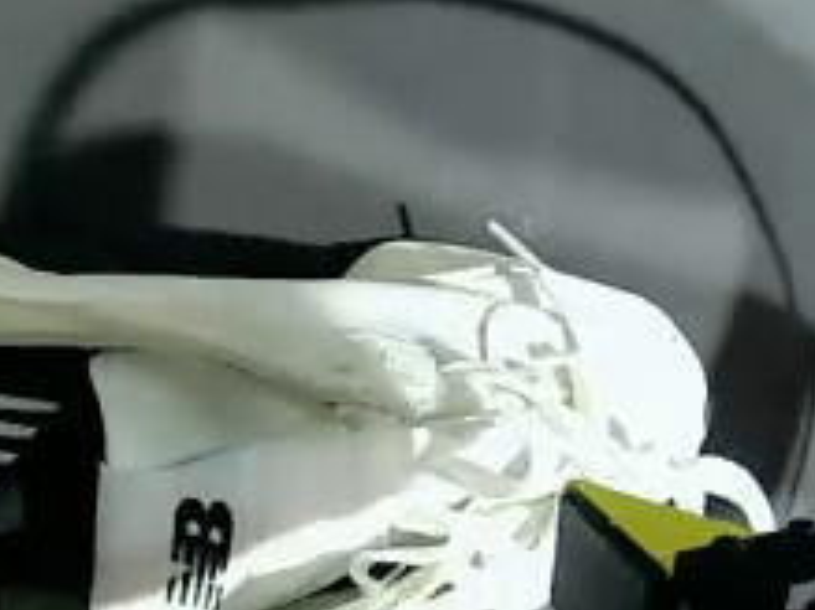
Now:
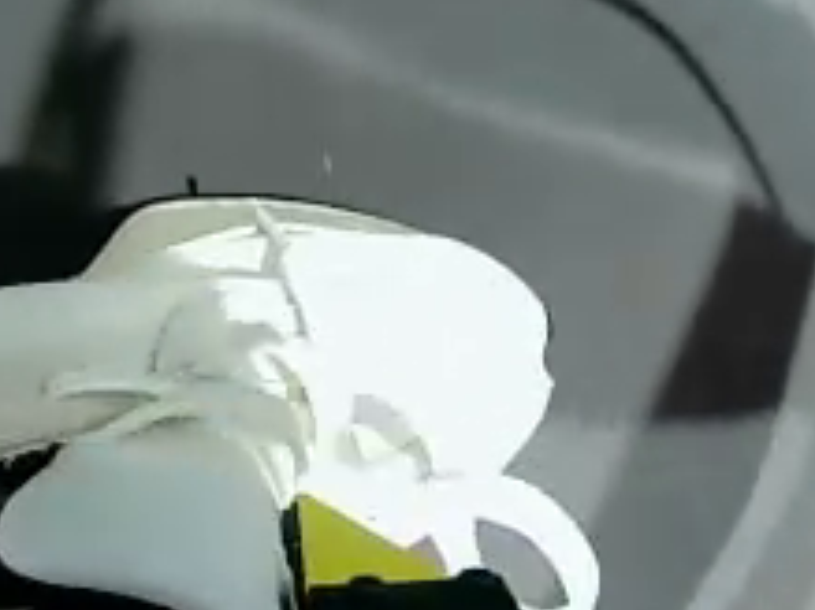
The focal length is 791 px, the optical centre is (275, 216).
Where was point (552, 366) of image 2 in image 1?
hidden
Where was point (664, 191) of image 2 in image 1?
[762, 299]
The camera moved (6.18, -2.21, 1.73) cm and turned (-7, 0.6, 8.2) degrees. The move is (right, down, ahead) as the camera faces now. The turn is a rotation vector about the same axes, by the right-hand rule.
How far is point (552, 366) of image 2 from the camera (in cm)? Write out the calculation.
In image 1: hidden, so can't triangulate
Depth ~ 27.7 cm
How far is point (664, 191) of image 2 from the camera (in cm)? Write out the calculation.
In image 1: (762, 299)
Lens distortion: too large to triangulate
Depth ~ 30.1 cm
